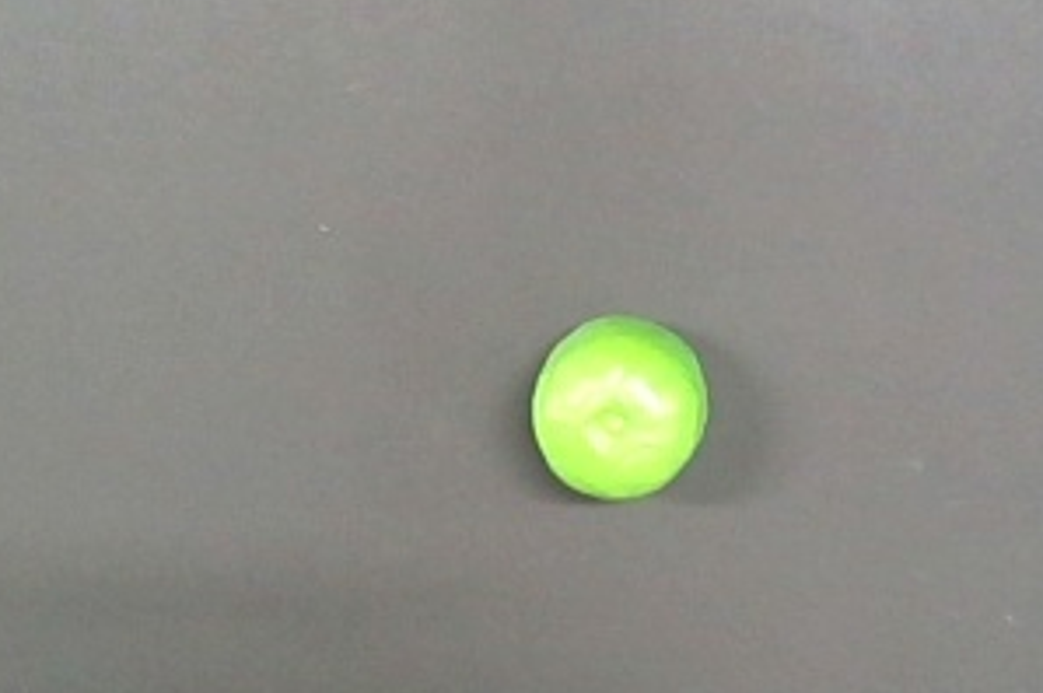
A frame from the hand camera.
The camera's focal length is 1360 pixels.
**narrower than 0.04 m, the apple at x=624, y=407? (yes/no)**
no

